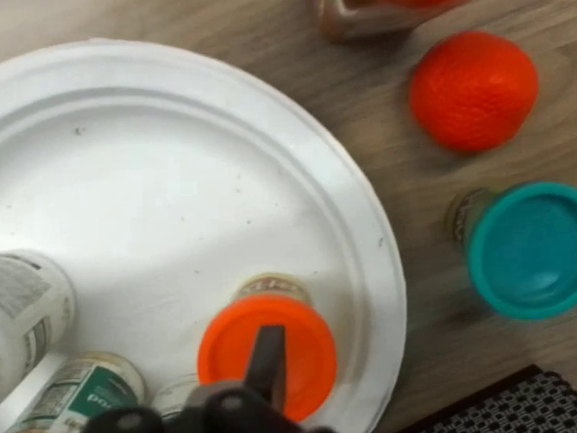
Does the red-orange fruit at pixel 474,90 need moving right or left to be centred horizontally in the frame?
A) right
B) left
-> B) left
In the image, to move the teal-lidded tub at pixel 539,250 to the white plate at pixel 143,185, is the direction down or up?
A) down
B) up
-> B) up
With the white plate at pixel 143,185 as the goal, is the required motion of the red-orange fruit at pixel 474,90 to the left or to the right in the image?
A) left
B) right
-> A) left
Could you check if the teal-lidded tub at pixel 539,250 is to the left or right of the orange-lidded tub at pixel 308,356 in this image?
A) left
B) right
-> B) right
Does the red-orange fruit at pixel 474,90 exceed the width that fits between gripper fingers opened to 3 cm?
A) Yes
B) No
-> A) Yes
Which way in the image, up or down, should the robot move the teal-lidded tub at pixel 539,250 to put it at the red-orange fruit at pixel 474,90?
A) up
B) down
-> A) up
